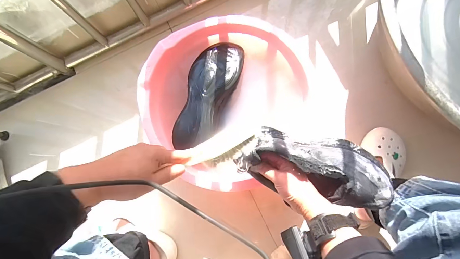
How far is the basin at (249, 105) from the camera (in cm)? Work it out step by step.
Edge pixels: (137, 103), (346, 103)
Actual size across the line of sight ≈ 48.9 cm
Apparent size = 346 - 137 = 209 px
Focal length ≈ 250 px
Distance = focal length × actual size / apparent size = 250 × 48.9 / 209 = 58.5 cm
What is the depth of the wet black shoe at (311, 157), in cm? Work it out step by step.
Edge pixels: (233, 160), (394, 193)
Actual size across the line of sight ≈ 27.5 cm
Apparent size = √((394 - 233)² + (193 - 160)²) = 164 px
Distance = focal length × actual size / apparent size = 250 × 27.5 / 164 = 41.9 cm
